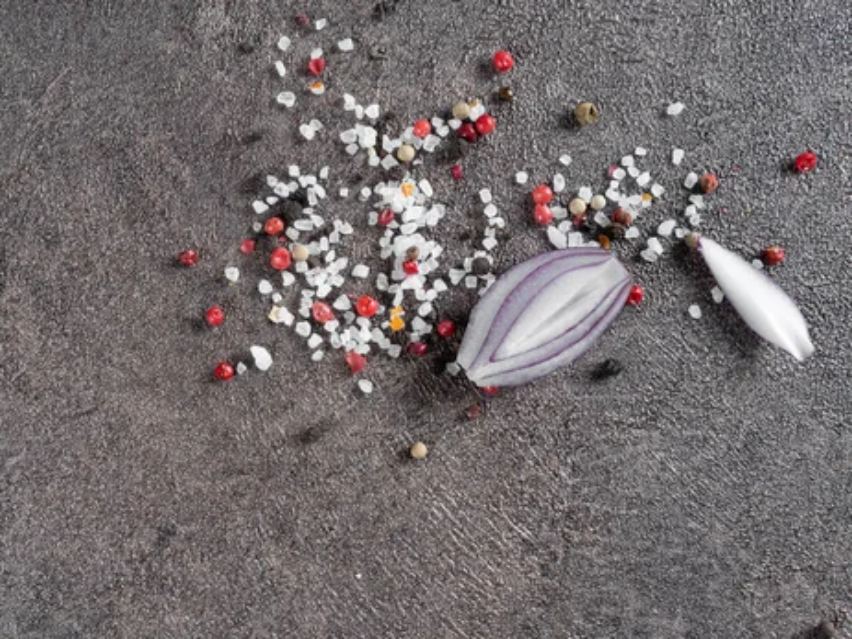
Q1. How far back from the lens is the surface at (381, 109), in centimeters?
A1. 35.1 cm

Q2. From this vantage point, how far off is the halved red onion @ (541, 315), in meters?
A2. 0.340 m

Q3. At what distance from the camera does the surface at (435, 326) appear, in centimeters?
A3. 35.2 cm

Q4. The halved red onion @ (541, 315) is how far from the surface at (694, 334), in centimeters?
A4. 4.5 cm

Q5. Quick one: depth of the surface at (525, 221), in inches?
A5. 13.9 in

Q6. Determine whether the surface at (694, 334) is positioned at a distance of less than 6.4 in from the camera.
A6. no

